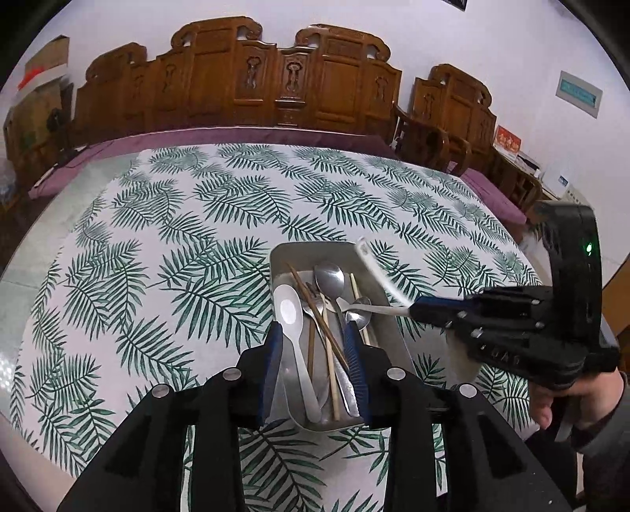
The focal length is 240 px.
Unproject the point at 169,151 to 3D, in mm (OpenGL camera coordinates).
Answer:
(-424, 339, -555)

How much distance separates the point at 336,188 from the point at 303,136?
708 mm

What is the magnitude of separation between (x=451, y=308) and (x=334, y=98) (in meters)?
1.314

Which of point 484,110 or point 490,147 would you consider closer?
point 484,110

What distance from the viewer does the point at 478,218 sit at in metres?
0.563

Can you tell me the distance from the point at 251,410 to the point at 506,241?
731mm

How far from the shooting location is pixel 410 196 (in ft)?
1.797

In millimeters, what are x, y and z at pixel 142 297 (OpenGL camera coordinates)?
(-227, -40, -260)

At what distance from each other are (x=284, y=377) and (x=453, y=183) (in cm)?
80.3

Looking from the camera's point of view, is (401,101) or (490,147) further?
(490,147)

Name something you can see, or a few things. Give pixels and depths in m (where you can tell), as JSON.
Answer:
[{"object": "white spoon", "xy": [289, 311], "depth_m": 0.268}, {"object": "round table", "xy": [177, 236], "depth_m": 0.340}, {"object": "metal tray", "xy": [398, 334], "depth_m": 0.235}, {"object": "steel spoon", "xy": [329, 278], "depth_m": 0.302}, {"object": "ladle handle", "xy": [377, 272]}]

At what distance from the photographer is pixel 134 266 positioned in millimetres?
288

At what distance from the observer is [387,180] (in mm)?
583

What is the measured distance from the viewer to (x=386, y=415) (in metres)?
0.060

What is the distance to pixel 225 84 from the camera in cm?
95.0

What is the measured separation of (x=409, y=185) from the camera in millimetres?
590

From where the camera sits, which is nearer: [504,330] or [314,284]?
[504,330]

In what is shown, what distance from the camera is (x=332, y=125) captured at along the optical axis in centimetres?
116.0
